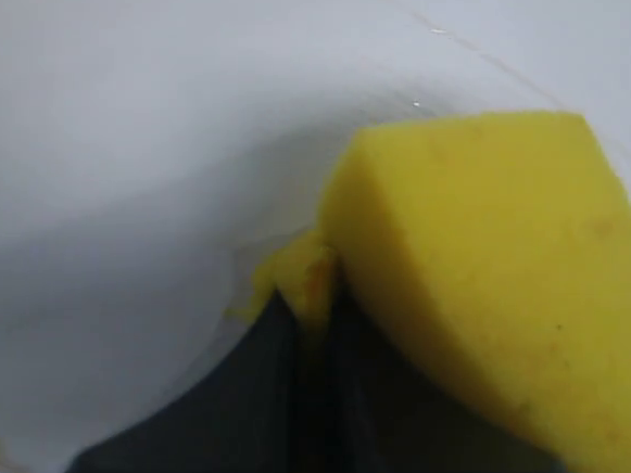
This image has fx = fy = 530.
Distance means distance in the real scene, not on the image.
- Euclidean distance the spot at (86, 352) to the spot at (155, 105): 61 millimeters
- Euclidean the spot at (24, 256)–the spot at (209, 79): 61 millimeters
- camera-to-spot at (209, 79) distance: 133 millimeters
